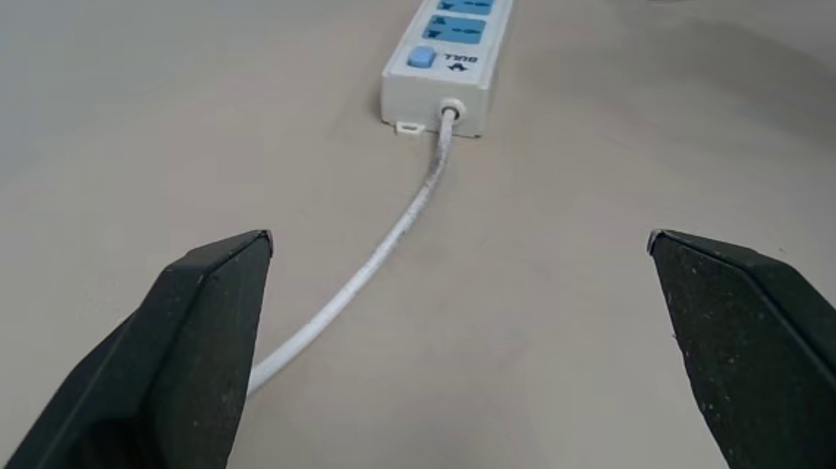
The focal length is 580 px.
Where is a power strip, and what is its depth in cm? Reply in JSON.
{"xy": [442, 66], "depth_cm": 29.5}
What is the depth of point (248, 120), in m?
0.33
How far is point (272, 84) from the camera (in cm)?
35.9
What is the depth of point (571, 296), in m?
0.23
